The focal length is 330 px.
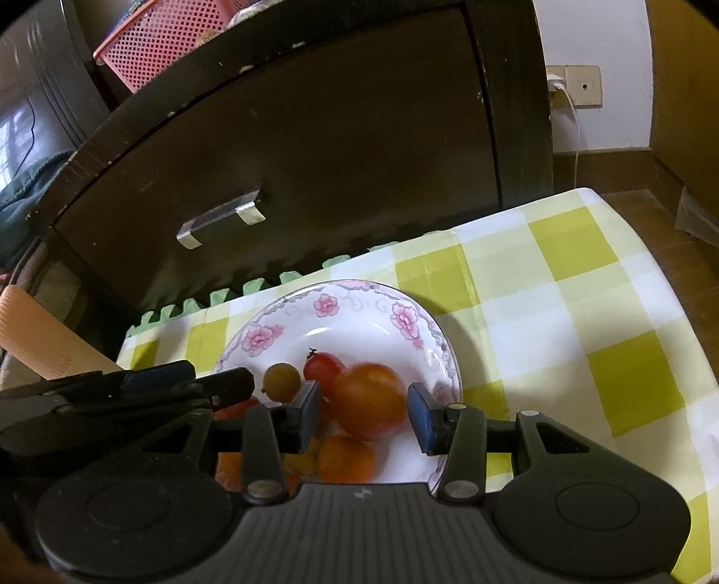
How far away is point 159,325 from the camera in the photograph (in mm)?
362

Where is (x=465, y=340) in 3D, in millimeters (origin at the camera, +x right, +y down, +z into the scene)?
(68, 19, 215)

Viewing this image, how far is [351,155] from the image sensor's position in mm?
226

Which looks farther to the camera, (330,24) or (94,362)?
(94,362)

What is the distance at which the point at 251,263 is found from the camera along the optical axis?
318 millimetres

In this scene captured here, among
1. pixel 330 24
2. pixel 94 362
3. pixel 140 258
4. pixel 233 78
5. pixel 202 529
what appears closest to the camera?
pixel 202 529

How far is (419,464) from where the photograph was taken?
166 millimetres

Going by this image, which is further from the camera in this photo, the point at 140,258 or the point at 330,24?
the point at 140,258

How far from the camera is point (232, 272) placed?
1.074ft

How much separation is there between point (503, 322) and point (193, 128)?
0.866 feet

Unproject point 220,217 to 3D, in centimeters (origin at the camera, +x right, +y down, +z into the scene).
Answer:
(-11.7, -7.9, 25.1)

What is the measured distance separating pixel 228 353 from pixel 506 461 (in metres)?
0.209

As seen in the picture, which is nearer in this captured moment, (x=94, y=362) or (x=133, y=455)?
(x=133, y=455)

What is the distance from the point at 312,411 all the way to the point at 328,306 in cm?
13.3

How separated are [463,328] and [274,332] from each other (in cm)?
14.0

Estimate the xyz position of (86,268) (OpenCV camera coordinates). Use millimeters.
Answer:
(-356, -57, 322)

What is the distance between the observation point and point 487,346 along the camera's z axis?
20.7cm

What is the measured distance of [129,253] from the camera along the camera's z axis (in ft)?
1.000

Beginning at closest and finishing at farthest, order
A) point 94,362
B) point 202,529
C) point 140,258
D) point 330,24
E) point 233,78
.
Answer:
point 202,529 < point 330,24 < point 233,78 < point 94,362 < point 140,258

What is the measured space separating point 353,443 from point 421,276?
136mm

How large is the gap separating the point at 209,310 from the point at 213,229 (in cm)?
10.7

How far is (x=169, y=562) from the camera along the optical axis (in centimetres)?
3.3

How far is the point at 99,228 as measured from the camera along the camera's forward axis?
0.273 m
